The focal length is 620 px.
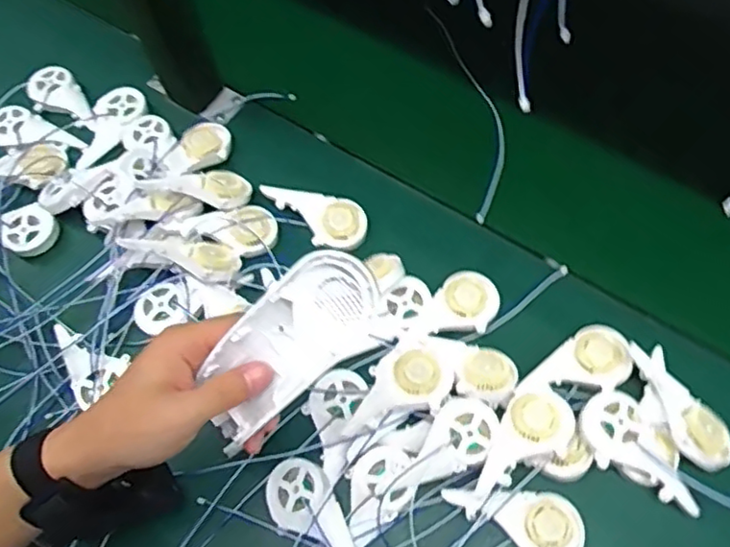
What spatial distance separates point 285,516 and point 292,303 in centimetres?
16.9

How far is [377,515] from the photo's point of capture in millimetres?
420

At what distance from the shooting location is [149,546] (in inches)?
17.15

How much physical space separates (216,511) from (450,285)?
24.0 centimetres

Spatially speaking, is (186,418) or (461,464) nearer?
(186,418)

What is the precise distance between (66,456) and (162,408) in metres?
0.06

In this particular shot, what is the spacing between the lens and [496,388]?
0.45 m

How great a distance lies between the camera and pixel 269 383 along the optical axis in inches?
14.48

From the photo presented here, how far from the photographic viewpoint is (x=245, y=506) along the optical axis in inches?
17.31

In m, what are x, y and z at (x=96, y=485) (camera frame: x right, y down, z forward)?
(-0.158, 0.125, 0.368)

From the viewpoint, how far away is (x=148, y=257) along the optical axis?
1.685 ft

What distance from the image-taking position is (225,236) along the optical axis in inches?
20.56

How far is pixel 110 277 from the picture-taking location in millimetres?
505

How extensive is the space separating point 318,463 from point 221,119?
13.33 inches

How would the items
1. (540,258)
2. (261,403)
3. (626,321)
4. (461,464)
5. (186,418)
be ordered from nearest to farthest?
(186,418), (261,403), (461,464), (626,321), (540,258)

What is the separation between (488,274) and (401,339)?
9.7cm

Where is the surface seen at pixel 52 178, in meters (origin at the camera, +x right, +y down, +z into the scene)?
(-0.281, -0.086, 0.562)

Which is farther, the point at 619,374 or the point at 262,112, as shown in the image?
the point at 262,112

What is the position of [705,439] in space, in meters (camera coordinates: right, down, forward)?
(0.232, 0.114, 0.420)

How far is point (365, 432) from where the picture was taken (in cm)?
43.7

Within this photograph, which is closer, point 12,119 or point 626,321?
point 626,321

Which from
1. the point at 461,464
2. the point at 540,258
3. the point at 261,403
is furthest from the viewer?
the point at 540,258

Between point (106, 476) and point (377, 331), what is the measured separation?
211 mm
